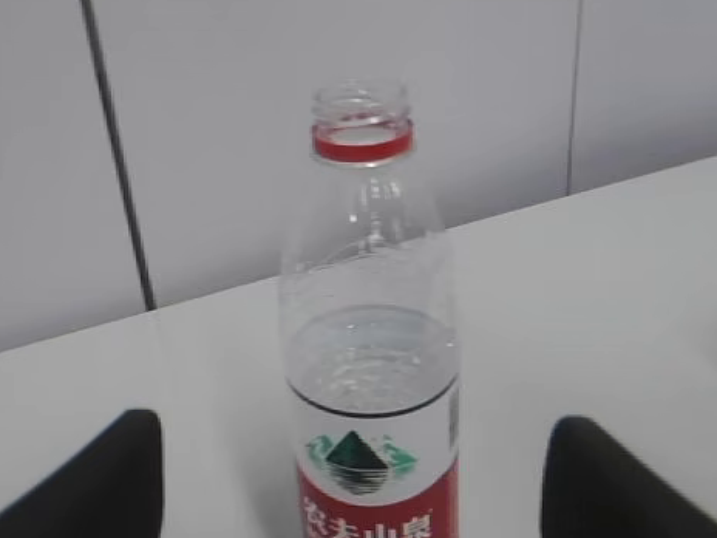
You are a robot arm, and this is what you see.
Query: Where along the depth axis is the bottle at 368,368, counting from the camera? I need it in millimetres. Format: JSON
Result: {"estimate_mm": 227}
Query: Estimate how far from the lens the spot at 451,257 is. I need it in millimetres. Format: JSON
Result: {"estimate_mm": 557}
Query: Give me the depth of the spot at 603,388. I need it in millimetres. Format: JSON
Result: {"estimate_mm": 411}
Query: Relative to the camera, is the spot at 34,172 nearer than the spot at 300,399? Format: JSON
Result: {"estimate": false}
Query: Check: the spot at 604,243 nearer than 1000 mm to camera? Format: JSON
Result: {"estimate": true}
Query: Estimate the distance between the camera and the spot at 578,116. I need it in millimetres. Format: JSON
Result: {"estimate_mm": 631}
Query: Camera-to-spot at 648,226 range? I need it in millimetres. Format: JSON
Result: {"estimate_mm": 573}
